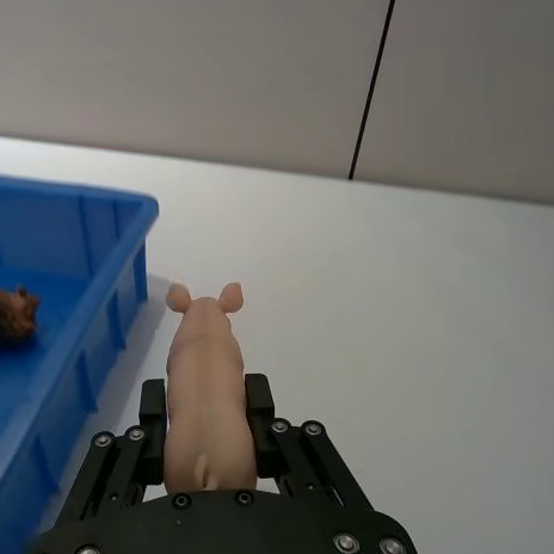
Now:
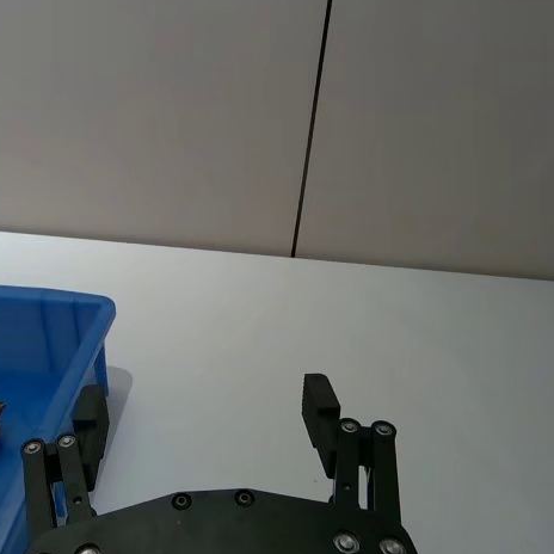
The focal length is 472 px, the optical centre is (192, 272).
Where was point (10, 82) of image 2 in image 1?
out of view
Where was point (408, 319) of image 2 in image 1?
[475, 248]
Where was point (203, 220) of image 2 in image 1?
[254, 135]
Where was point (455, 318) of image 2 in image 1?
[530, 250]
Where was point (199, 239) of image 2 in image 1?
[249, 157]
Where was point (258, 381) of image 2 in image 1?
[306, 299]
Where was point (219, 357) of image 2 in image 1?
[264, 273]
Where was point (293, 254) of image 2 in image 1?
[350, 177]
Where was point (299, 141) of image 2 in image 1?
[368, 45]
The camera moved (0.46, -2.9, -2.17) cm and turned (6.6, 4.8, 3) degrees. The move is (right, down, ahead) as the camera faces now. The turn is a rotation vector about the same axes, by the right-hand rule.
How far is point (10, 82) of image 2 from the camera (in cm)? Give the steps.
Match in image 1: out of view, so can't triangulate
Estimated depth ≈ 48.5 cm
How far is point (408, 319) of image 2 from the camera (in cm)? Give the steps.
Match in image 1: (475, 248)
Lens distortion: small
With the camera's turn undone = (475, 248) rotated by (-6.6, -4.8, -3) degrees = (423, 289)
Shift in y = 289 − 319 = -30 px
Pixels from centre = 289 − 272 = 17 px
Depth = (focal length × move down − pixels from centre × move ahead) / shift = (472 × (-2.9) − 17 × (-2.17)) / (-30) = (-1368.8 − (-36.89)) / (-30) = -1331.91 / (-30) = 44.4 cm
